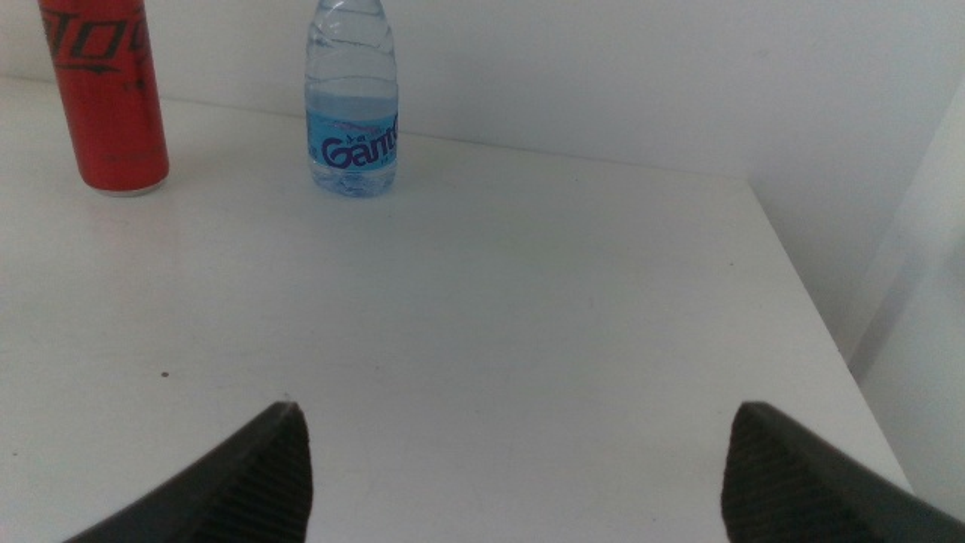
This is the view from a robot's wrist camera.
Hand cam up/down from the tool axis for the can: up
gripper approach distance the can (metres): 0.338
side shift to align with the can (metres; count right as positive): -0.244
